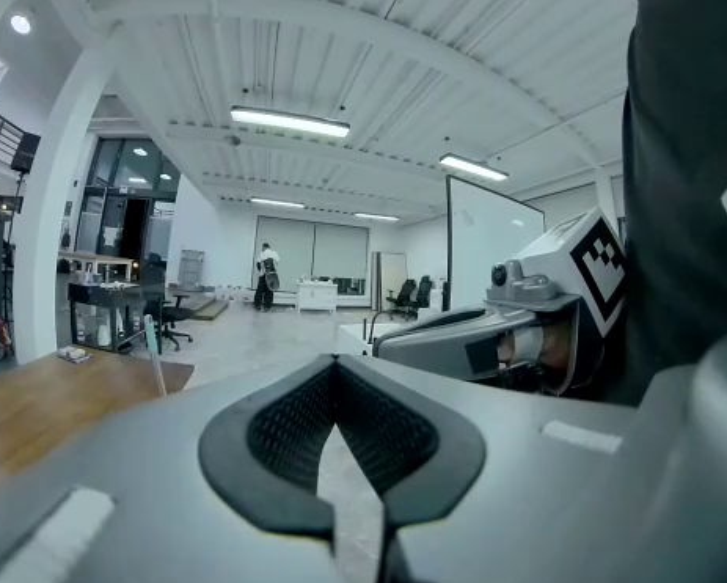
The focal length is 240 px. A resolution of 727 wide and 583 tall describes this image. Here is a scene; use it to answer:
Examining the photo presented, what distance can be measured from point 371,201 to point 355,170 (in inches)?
52.45

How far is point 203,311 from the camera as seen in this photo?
4160 mm

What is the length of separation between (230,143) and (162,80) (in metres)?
1.010

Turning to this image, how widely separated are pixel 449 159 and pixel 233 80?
8.353 feet

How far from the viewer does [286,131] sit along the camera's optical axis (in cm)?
244.7

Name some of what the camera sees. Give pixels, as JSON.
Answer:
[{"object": "person", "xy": [264, 266]}]

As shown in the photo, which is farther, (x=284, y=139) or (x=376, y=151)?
(x=376, y=151)

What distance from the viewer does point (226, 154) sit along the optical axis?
295.5cm

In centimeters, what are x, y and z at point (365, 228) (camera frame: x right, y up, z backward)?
(5.5, 148.7, -549.3)

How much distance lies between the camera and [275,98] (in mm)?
1789

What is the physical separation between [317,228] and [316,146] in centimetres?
251.2

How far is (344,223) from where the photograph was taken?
5.302m

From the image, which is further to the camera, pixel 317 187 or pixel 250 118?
pixel 317 187

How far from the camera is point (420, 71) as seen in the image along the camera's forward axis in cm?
149.3

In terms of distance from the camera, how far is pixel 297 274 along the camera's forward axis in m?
5.310

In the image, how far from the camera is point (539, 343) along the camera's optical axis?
146mm

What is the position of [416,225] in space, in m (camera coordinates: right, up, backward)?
(1.290, 1.529, -5.435)

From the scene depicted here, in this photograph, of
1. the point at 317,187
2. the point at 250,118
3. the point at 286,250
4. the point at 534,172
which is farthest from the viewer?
the point at 286,250
